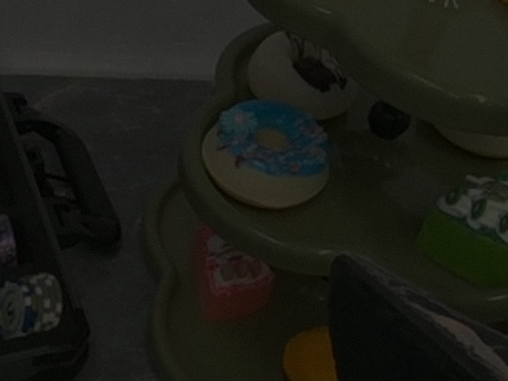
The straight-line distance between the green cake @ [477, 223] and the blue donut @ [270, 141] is 11.2 centimeters.
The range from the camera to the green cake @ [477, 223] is 43.8 centimeters.
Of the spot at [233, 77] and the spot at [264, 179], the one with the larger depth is the spot at [233, 77].
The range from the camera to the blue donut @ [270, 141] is 46.2 centimeters.
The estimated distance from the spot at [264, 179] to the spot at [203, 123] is 6.0 centimeters.
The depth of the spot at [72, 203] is 60.4 centimeters.
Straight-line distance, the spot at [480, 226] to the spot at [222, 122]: 13.9 centimeters.
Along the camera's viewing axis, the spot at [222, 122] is 45.5 centimeters out.
